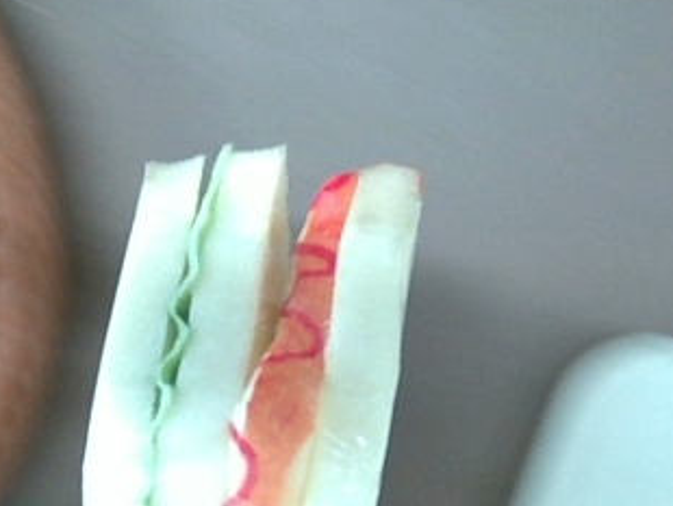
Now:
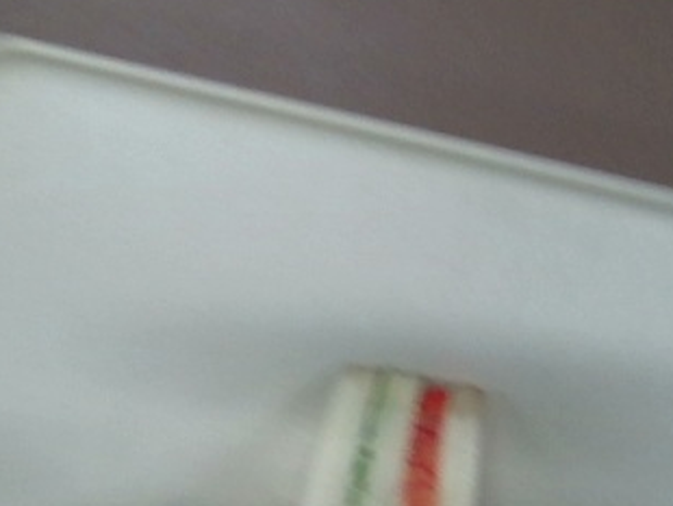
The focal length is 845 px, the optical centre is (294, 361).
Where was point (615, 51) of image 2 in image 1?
out of view
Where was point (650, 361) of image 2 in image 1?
out of view
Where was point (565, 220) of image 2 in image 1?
out of view
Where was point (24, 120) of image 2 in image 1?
[644, 394]
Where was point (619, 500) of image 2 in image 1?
out of view
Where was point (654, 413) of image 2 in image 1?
out of view
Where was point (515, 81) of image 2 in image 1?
out of view
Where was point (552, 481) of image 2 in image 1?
out of view
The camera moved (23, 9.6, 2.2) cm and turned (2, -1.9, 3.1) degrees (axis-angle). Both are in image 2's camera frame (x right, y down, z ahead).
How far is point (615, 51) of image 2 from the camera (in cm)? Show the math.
In image 1: out of view, so can't triangulate
Depth by eye ≈ 26.1 cm
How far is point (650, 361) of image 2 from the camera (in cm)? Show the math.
In image 1: out of view, so can't triangulate
Depth by eye ≈ 28.0 cm
